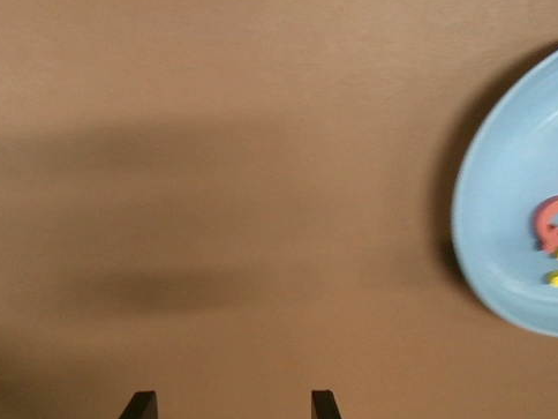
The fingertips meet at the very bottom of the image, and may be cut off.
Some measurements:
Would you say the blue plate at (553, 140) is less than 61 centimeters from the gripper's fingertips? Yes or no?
yes
